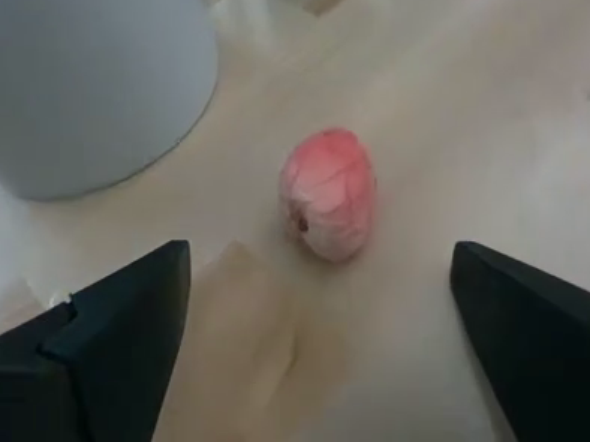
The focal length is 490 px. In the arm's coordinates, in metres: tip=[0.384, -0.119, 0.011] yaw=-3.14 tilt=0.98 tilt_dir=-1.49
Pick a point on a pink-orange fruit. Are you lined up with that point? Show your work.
Pink-orange fruit: pixel (327, 179)
Spot straight below the gripper: (327, 281)
Offset right in the image ≈ 0.002 m
Offset up in the image ≈ 0.017 m
Image right, in the arm's axes = (cos(yaw), sin(yaw)) = (cos(-3.14), sin(-3.14)) = (-1.000, -0.002)
Image up, in the arm's axes = (-sin(yaw), cos(yaw)) = (0.002, -1.000)
Move = offset right * image right + offset up * image up = 0.002 * (-1.000, -0.002) + 0.017 * (0.002, -1.000) = (-0.002, -0.017) m
New position = tip + move = (0.384, -0.119) + (-0.002, -0.017) = (0.382, -0.136) m
Length of the move = sqrt((-0.002)^2 + (-0.017)^2) = 0.017 m
Lined up (within 0.02 m)? 0.017 < 0.02, so yes
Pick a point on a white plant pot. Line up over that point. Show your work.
White plant pot: pixel (33, 38)
Spot straight below the gripper: (327, 281)
Offset right in the image ≈ -0.063 m
Offset up in the image ≈ 0.042 m
Image right, in the arm's axes = (cos(yaw), sin(yaw)) = (cos(-3.14), sin(-3.14)) = (-1.000, -0.002)
Image up, in the arm's axes = (-sin(yaw), cos(yaw)) = (0.002, -1.000)
Move = offset right * image right + offset up * image up = -0.063 * (-1.000, -0.002) + 0.042 * (0.002, -1.000) = (0.063, -0.042) m
New position = tip + move = (0.384, -0.119) + (0.063, -0.042) = (0.447, -0.161) m
Length of the move = sqrt(0.063^2 + (-0.042)^2) = 0.076 m
Lined up to begin with (within 0.02 m)? 0.076 >= 0.02, so no
